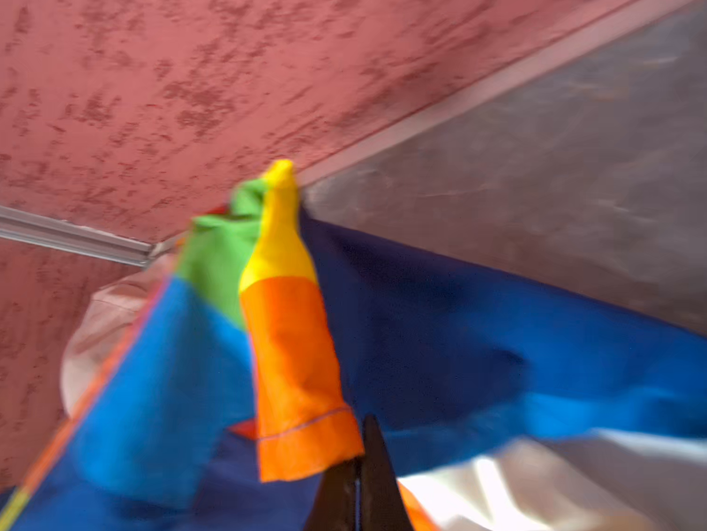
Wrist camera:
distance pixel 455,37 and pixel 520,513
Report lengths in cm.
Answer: They're about 26.6 cm apart.
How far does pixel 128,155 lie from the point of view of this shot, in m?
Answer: It's 0.339 m away.
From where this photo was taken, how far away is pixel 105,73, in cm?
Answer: The depth is 23.8 cm.
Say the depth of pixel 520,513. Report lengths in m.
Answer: About 0.144 m.
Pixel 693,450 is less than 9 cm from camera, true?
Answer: no
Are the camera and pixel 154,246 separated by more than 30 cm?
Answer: yes
